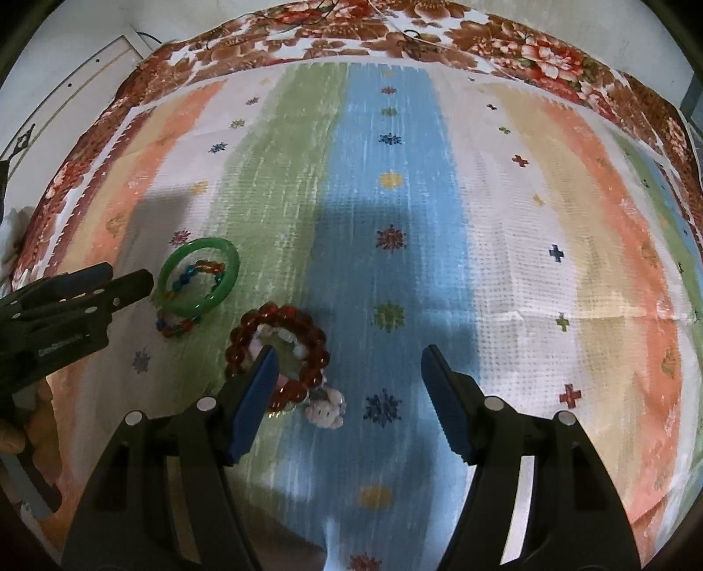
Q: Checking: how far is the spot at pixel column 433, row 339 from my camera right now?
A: About 16.2 centimeters.
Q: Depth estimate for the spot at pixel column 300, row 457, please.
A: 13.7 centimeters.
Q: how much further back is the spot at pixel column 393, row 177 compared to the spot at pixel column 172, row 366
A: By about 5.4 centimeters.
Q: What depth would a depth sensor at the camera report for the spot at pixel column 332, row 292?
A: 18.0 centimeters from the camera.
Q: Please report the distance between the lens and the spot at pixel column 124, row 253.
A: Roughly 20.9 centimeters.
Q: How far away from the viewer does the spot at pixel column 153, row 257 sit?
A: About 20.4 centimeters.
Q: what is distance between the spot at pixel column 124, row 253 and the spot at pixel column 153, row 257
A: roughly 5.4 centimeters
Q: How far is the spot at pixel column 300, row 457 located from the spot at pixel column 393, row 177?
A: ~22.2 centimeters
